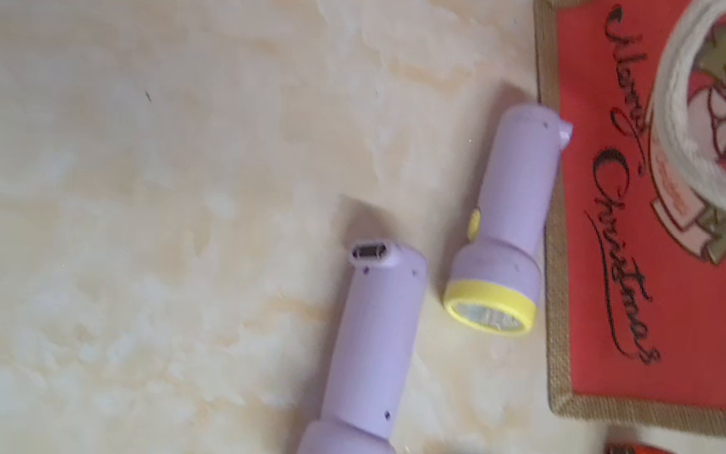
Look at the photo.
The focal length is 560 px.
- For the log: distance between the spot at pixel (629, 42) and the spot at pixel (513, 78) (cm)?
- Approx. 7.2 cm.
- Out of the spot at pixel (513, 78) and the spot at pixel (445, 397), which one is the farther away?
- The spot at pixel (513, 78).
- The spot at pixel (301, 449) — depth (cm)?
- Approx. 24.6 cm.
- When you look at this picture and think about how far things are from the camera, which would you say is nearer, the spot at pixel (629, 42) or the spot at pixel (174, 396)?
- The spot at pixel (174, 396).
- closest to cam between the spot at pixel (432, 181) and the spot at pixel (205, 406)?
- The spot at pixel (205, 406).
